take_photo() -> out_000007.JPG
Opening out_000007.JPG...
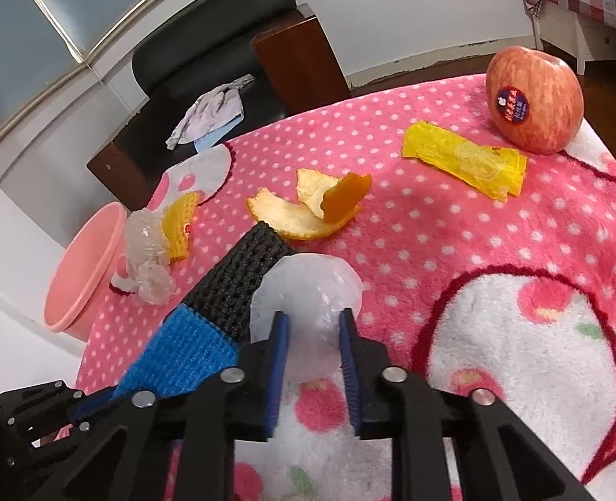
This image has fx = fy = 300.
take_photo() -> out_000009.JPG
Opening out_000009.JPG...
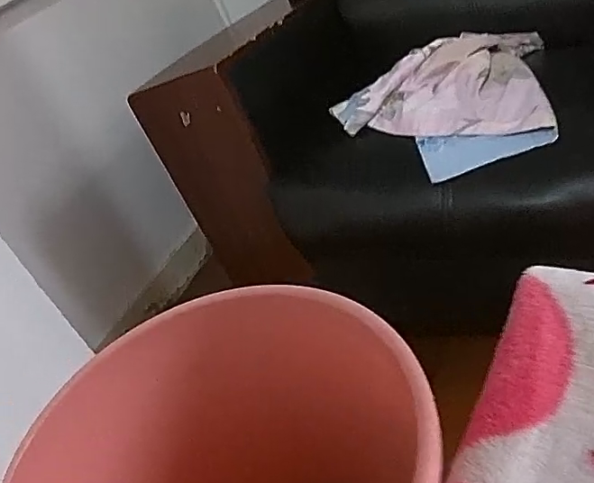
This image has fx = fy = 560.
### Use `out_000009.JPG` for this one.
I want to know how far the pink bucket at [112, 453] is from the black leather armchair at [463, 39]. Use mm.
Approximately 835 millimeters.

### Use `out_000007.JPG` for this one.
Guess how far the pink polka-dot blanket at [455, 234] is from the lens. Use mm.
Approximately 164 millimeters.

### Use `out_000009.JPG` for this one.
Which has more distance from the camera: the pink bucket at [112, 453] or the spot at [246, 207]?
The spot at [246, 207].

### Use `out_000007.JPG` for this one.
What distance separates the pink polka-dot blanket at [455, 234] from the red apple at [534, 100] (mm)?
Approximately 106 millimeters.

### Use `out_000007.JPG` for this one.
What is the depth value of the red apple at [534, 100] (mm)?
Approximately 127 millimeters.

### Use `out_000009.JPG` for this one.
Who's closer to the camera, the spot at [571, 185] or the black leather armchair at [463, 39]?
The spot at [571, 185].

